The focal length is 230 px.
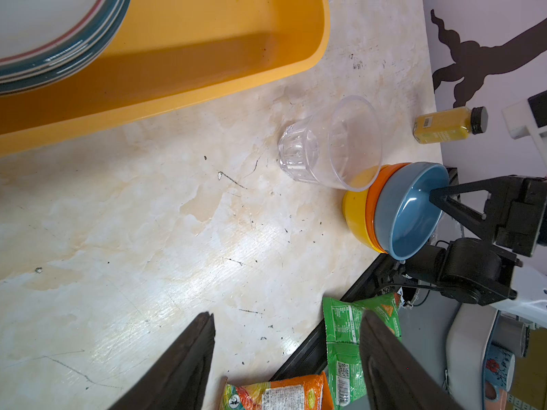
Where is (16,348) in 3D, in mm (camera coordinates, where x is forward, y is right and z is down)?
(165, -171, 89)

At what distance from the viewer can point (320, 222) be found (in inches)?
12.46

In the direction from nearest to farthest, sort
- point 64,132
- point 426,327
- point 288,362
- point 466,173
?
1. point 64,132
2. point 288,362
3. point 426,327
4. point 466,173

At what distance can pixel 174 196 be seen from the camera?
0.690 ft

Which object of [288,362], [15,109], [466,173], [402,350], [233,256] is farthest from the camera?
[466,173]

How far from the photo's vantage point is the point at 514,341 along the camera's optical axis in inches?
21.75

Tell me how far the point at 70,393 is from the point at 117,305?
0.200 feet

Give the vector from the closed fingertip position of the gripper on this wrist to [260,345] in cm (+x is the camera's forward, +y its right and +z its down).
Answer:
(17.9, -1.8, 10.7)

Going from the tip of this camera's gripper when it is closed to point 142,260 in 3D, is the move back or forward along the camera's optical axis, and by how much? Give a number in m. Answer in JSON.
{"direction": "forward", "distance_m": 0.105}

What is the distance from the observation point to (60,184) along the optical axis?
16.8 cm

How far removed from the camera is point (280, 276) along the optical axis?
0.285 metres

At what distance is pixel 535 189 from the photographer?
202mm

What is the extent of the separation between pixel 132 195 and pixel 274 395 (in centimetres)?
24.3

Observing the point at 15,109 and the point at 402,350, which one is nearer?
the point at 402,350

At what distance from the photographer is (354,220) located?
0.295 meters

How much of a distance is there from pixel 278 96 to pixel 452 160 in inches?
22.35

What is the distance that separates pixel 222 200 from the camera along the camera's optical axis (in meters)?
0.235

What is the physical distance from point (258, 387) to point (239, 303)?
0.089m

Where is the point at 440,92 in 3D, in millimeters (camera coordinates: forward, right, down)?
(534, 412, -259)

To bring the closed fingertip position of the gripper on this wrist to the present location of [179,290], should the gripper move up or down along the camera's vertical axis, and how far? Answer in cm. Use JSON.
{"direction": "down", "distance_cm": 2.6}

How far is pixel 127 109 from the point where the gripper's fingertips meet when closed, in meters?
0.128

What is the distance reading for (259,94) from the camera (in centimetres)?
24.9

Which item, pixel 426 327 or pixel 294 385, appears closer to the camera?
pixel 294 385

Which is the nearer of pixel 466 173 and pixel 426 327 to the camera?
pixel 426 327

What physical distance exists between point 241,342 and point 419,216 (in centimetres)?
27.2

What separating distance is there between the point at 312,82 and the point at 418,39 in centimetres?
32.1

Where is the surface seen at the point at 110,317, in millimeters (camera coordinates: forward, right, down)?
(192, -129, 83)
